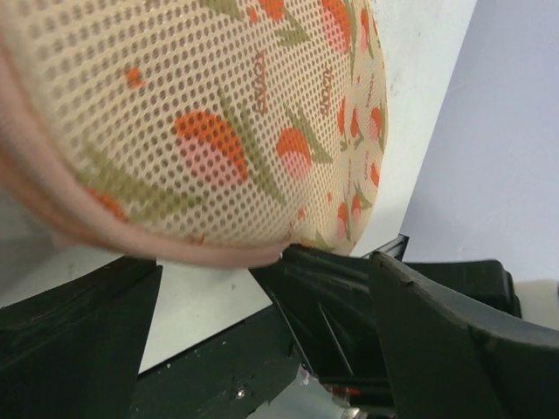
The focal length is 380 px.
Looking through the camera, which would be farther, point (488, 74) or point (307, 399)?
point (488, 74)

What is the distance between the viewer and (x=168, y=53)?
105 millimetres

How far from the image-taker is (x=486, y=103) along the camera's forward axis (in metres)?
0.622

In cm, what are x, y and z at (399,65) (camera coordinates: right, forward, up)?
(12.6, 39.8, 15.1)

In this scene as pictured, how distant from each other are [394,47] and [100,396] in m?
0.381

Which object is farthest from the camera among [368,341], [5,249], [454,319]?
[368,341]

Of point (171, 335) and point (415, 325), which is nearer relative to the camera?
point (415, 325)

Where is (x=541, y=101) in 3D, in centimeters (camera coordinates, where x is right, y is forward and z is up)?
(40.3, 58.4, 16.6)

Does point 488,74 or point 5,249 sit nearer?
point 5,249

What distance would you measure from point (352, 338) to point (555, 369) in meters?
0.141

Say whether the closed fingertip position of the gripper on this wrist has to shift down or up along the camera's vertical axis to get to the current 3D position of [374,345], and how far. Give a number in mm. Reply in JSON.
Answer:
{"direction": "down", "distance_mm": 46}

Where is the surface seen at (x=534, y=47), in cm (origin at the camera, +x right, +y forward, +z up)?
(39.1, 58.2, 24.9)

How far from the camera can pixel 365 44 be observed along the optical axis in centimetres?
20.8

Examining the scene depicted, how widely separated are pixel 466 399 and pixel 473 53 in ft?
2.254

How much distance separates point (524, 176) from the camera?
0.604m

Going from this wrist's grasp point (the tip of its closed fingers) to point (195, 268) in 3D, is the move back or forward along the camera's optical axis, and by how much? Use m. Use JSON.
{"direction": "forward", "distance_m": 0.084}

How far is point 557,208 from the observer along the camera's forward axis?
58.5 cm

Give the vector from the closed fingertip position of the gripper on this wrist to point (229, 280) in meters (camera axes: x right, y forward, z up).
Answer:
(-0.029, 0.120, -0.032)

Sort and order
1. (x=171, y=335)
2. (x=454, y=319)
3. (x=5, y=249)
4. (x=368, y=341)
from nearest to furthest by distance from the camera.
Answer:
(x=454, y=319)
(x=5, y=249)
(x=368, y=341)
(x=171, y=335)

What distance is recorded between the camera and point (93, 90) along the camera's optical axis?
0.087m

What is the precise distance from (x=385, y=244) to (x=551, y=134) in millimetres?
301

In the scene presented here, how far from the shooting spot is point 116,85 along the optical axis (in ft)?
0.306

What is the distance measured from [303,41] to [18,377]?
0.148 metres

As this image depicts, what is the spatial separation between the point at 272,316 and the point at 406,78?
11.89 inches

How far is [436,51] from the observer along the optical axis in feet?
1.601

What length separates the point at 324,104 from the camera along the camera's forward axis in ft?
0.590

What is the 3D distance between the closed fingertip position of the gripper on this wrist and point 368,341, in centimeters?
7.3
